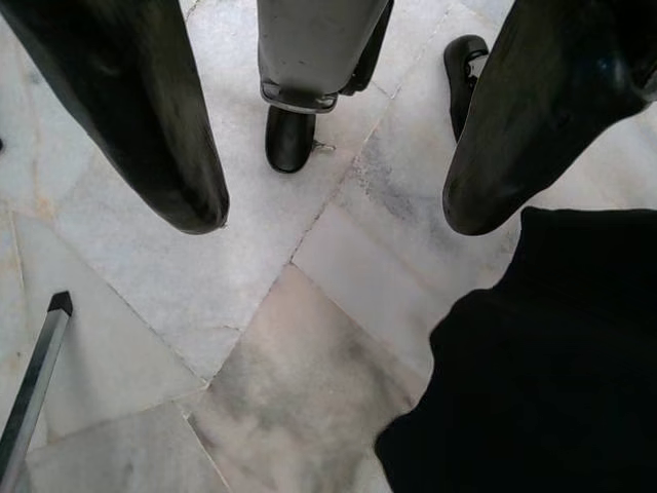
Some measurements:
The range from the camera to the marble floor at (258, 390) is 26.0 inches.
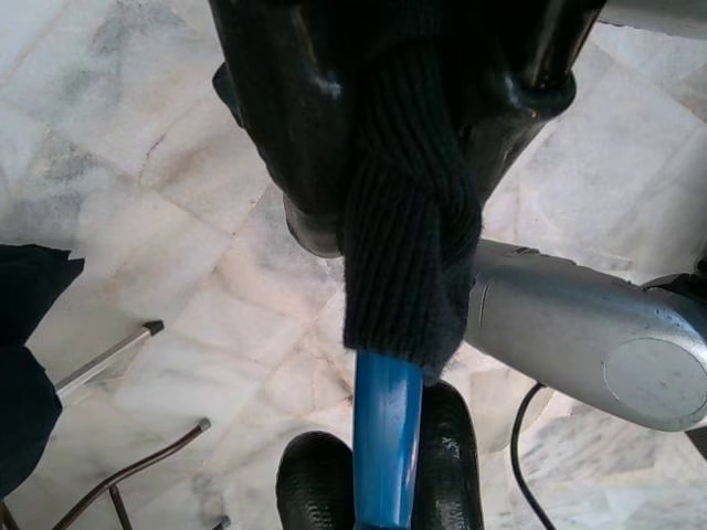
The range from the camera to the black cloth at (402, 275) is 2.2 inches.
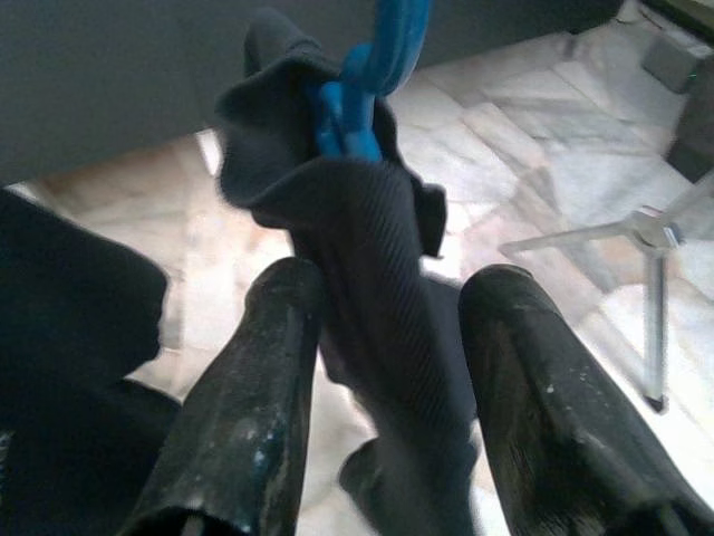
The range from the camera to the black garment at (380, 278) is 3.5 inches.
